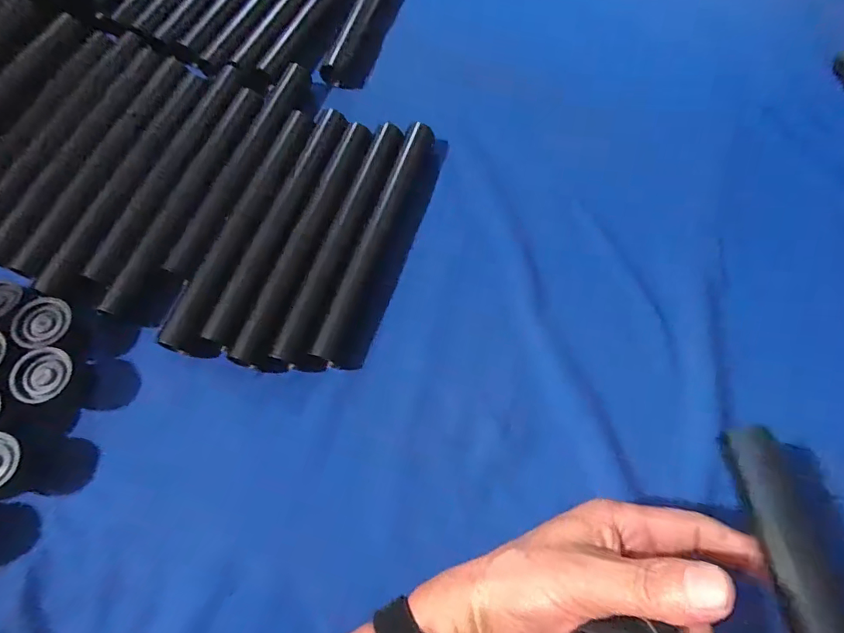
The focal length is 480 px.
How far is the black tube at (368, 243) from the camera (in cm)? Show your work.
Edge pixels: (426, 126), (323, 359)
Real span ≈ 20.1 cm
Apparent span = √((426 − 323)² + (359 − 126)²) = 255 px
Distance = focal length × real span / apparent span = 480 × 20.1 / 255 = 37.8 cm
